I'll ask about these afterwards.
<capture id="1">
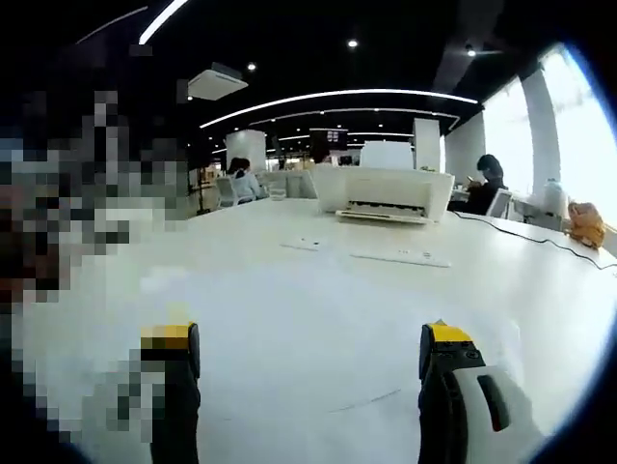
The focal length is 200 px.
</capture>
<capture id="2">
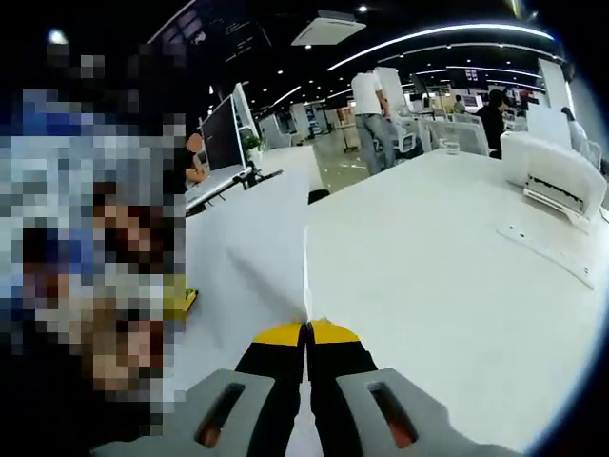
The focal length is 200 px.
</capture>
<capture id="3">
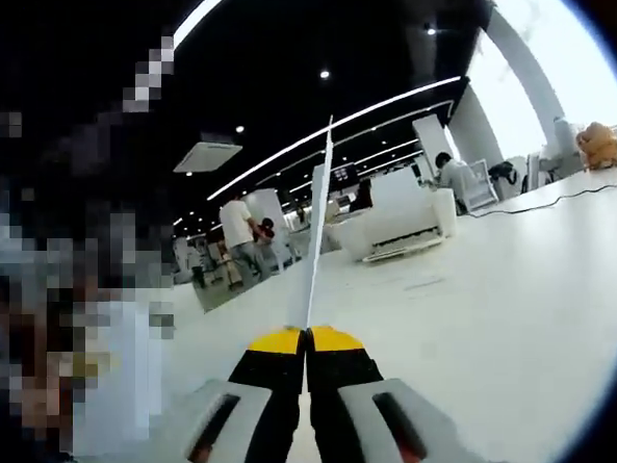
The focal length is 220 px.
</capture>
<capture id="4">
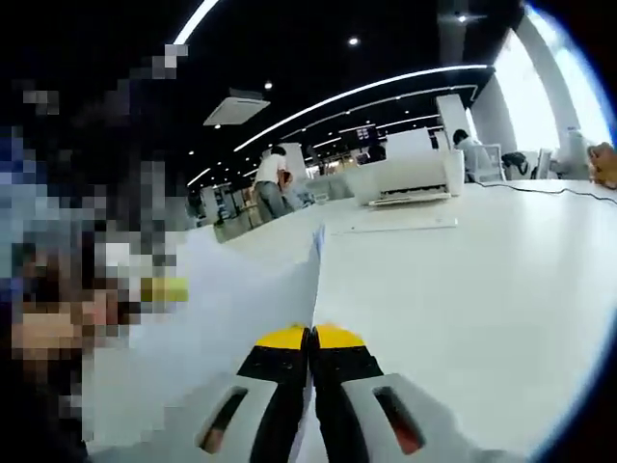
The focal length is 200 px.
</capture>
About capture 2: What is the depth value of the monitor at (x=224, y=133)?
approx. 561 millimetres
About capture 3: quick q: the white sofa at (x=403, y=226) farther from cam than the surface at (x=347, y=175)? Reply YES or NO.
NO
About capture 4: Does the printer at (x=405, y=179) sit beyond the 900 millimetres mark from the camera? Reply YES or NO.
NO
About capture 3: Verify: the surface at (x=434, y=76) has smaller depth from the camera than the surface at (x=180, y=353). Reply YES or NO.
NO
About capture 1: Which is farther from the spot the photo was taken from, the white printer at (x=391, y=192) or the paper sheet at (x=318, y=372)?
the white printer
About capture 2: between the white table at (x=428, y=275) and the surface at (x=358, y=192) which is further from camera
the surface at (x=358, y=192)
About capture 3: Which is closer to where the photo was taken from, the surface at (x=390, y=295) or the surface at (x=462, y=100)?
the surface at (x=390, y=295)
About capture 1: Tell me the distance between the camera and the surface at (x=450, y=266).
approx. 255 millimetres
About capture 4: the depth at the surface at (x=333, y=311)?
approx. 197 millimetres
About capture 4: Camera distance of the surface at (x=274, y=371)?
approx. 62 millimetres
